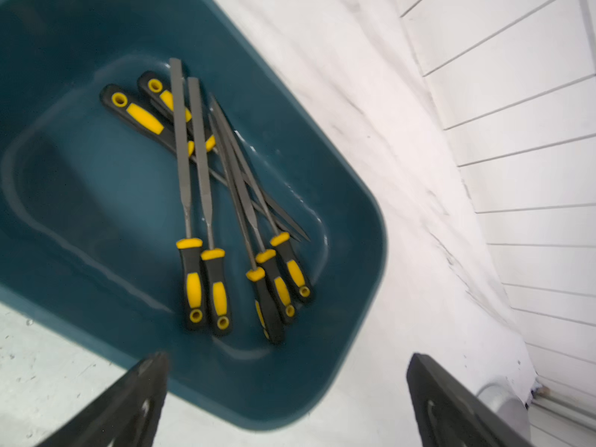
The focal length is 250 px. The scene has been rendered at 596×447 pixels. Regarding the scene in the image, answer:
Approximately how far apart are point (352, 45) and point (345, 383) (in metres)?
0.34

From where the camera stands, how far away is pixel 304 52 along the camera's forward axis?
251 millimetres

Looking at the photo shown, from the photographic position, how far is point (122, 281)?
6.46 inches

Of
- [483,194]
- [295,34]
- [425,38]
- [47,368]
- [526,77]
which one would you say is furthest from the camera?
[483,194]

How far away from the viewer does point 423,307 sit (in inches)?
12.77

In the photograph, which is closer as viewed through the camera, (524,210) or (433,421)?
(433,421)

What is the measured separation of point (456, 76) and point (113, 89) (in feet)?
1.32

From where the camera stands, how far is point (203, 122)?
188mm

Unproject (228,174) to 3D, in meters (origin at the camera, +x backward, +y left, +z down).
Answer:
(-0.197, 0.055, -0.036)

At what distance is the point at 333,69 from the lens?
270 millimetres

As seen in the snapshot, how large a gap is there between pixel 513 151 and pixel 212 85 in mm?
388

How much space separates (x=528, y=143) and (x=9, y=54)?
1.591 feet

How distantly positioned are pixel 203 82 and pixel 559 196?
0.44 meters

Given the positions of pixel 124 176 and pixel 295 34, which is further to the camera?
pixel 295 34

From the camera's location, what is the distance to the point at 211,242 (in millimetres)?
189

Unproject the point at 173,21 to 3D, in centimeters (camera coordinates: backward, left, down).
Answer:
(-15.1, 7.6, -11.5)

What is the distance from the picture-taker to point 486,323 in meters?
0.40

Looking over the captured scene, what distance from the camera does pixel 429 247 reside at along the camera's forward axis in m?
0.34

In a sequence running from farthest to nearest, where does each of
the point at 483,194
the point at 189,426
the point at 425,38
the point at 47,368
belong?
the point at 483,194, the point at 425,38, the point at 189,426, the point at 47,368

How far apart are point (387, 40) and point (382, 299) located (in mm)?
293

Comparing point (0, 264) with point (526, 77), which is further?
point (526, 77)

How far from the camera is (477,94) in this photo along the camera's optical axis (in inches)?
13.66

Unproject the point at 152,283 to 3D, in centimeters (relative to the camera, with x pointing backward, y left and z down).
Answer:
(-17.3, 10.2, 3.9)
